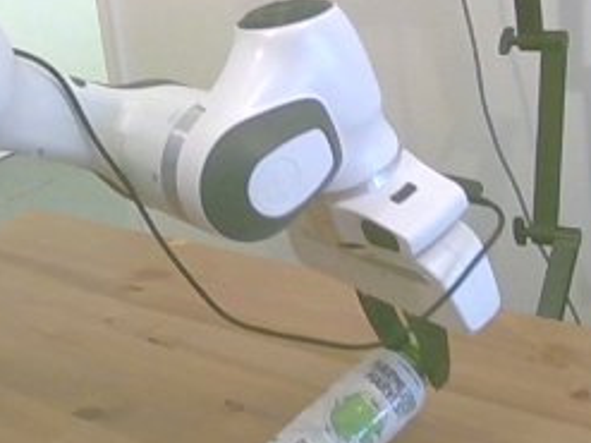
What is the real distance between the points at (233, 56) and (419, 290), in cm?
22.1
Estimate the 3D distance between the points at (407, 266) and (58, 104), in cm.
27.8
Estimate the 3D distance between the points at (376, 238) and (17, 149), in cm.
25.7
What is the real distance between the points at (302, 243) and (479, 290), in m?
0.178
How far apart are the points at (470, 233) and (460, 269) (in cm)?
2.7
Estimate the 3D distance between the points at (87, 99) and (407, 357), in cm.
35.6
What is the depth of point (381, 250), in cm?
67.8
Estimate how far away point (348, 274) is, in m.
0.765
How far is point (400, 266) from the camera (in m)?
0.696
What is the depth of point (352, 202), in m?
0.673
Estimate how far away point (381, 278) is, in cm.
72.4
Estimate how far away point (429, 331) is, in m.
0.736
